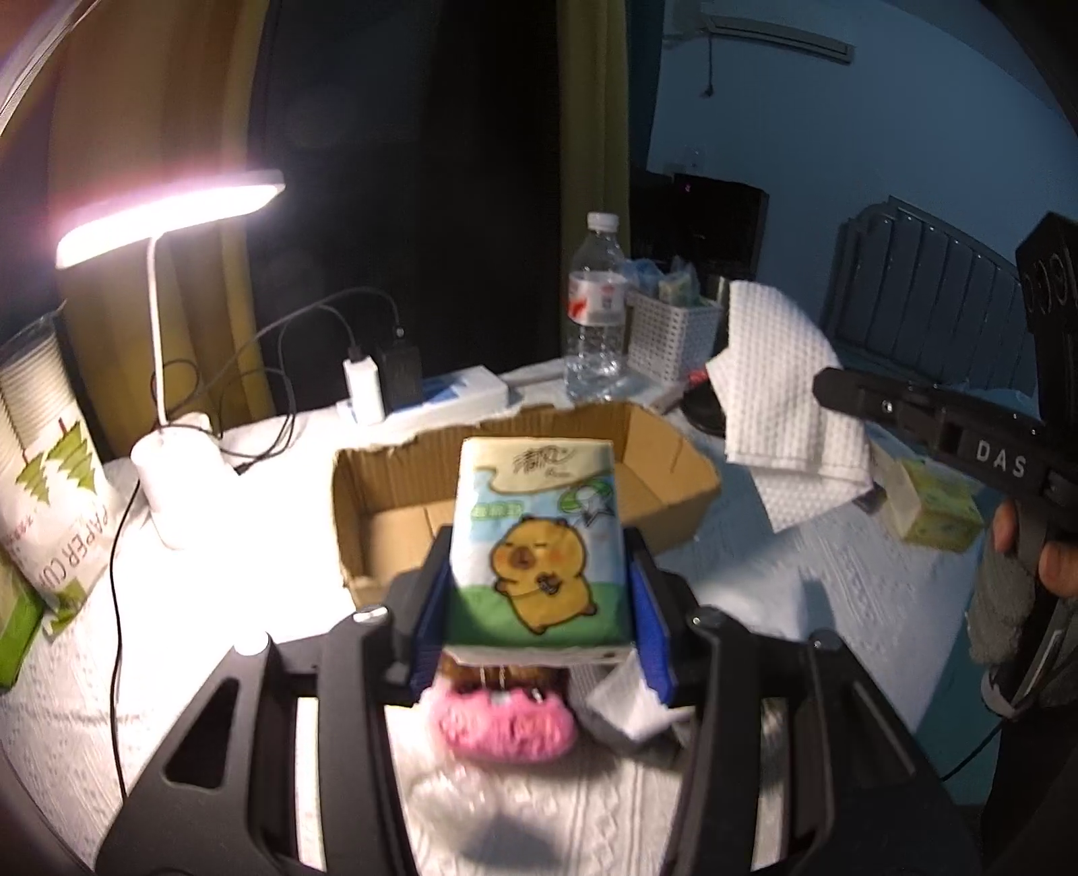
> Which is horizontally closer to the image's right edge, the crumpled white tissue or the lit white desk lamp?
the crumpled white tissue
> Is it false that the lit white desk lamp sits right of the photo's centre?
yes
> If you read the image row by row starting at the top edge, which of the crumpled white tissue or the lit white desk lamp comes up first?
the lit white desk lamp
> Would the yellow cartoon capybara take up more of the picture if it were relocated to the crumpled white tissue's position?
no
